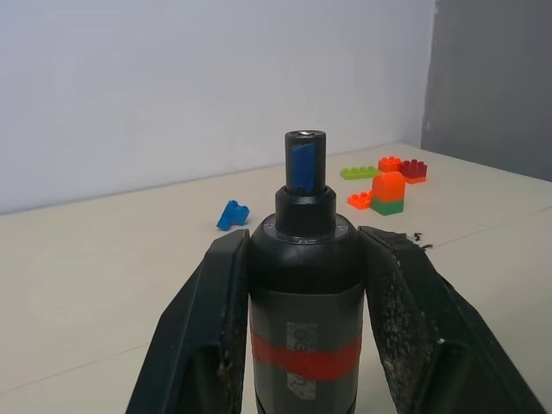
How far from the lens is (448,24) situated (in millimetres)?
724

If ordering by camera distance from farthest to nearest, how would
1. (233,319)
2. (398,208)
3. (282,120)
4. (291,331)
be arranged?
1. (282,120)
2. (398,208)
3. (291,331)
4. (233,319)

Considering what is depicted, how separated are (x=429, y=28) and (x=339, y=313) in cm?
85.6

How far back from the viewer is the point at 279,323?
0.286 feet

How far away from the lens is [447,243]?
37.8cm

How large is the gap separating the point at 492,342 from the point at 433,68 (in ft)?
2.810

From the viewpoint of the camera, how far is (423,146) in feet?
2.792

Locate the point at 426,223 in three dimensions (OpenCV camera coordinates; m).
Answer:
(0.187, 0.019, 0.424)

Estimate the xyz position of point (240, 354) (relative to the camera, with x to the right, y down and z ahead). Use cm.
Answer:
(-0.7, 3.0, 7.0)

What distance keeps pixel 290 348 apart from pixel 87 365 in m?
0.225

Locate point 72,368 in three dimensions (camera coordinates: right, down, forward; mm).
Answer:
(-147, 116, 243)

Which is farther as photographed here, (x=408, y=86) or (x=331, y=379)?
(x=408, y=86)

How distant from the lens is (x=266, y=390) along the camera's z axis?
0.320 feet

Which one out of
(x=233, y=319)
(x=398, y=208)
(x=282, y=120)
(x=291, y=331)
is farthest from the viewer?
(x=282, y=120)

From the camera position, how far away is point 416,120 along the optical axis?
0.826 m

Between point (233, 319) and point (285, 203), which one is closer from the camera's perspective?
point (233, 319)

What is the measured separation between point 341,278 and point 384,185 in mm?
387

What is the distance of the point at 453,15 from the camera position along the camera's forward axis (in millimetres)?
710

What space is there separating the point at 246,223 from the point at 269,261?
370 millimetres

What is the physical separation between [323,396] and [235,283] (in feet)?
0.152

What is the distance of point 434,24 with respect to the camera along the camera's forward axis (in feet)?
2.463

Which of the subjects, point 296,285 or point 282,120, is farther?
point 282,120

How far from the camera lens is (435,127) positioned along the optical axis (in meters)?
0.808
